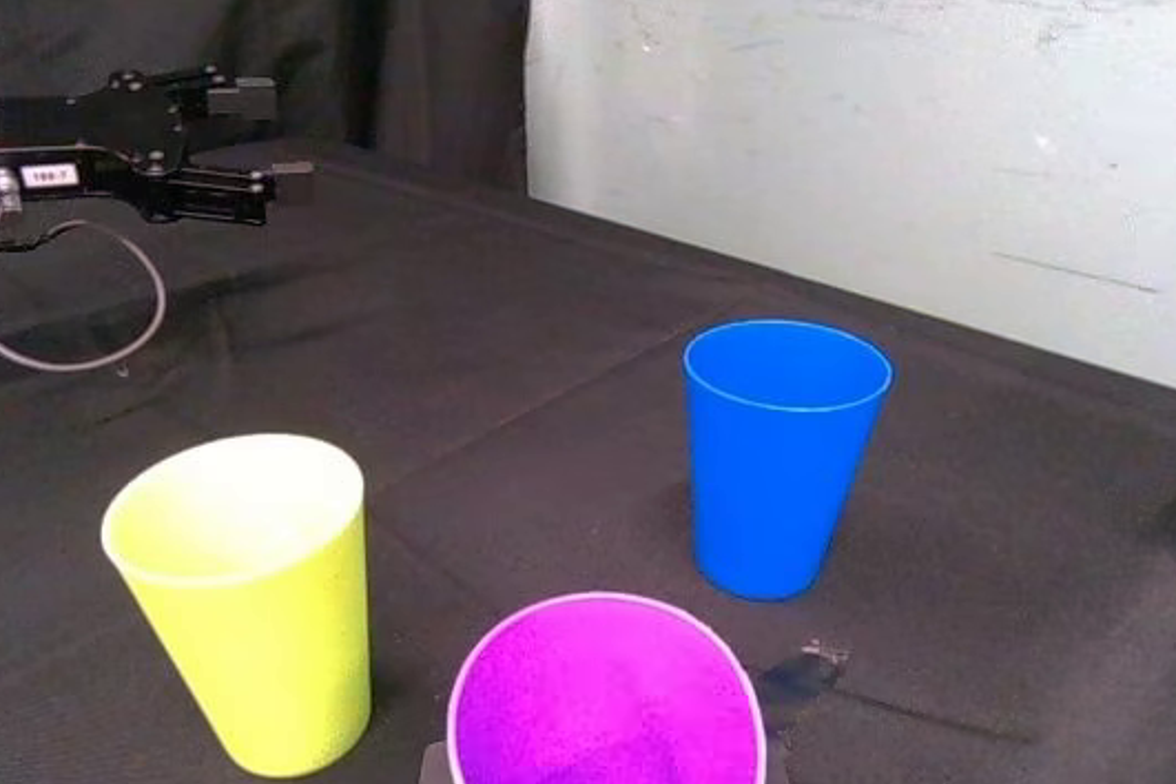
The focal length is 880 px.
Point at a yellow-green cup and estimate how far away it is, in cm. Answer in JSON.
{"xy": [233, 539], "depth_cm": 24.5}
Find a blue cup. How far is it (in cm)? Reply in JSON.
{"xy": [805, 366], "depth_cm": 30.4}
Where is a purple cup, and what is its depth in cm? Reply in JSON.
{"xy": [607, 747], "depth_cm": 18.7}
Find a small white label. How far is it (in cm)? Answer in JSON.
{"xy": [60, 173], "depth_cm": 37.4}
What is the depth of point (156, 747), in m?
0.257
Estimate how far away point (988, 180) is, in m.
0.679
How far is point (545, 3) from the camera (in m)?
0.948
